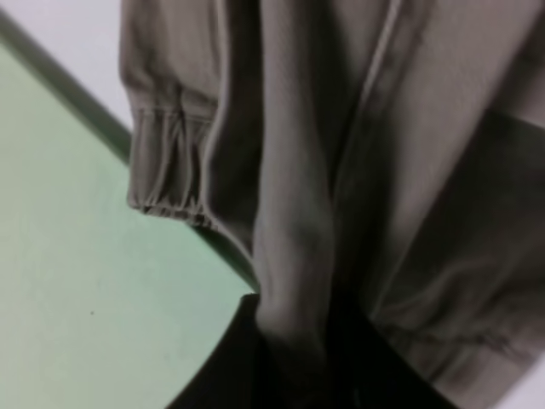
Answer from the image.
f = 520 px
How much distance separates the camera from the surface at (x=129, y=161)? 247 mm
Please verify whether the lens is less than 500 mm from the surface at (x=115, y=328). Yes
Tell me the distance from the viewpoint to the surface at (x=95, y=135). 253 mm
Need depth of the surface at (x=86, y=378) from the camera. 280 mm
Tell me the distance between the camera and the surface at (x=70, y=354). 281 mm
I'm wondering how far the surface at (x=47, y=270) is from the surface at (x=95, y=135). 80 mm
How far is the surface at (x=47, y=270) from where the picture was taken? 277 mm
